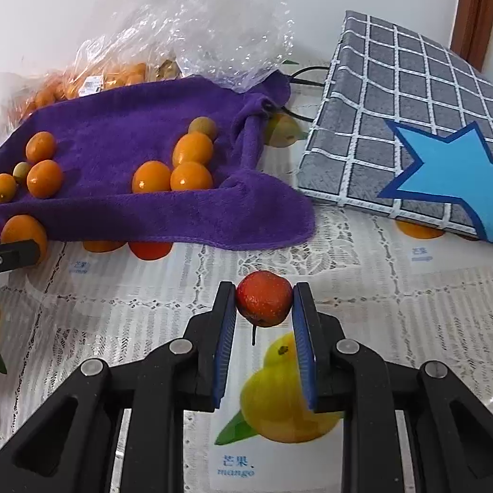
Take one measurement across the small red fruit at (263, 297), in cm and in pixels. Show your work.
Actual size ≈ 2.3 cm
Edges: (263, 270), (263, 327)
Size in pixels = 327 - 270 = 57 px
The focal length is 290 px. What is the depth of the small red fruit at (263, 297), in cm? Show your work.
Distance = focal length * actual size / size in pixels = 290 * 2.3 / 57 = 11.7 cm
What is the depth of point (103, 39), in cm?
37.7
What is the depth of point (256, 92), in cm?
27.2
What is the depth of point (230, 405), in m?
0.126
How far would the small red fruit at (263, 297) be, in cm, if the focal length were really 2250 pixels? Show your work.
Distance = focal length * actual size / size in pixels = 2250 * 2.3 / 57 = 90.8 cm
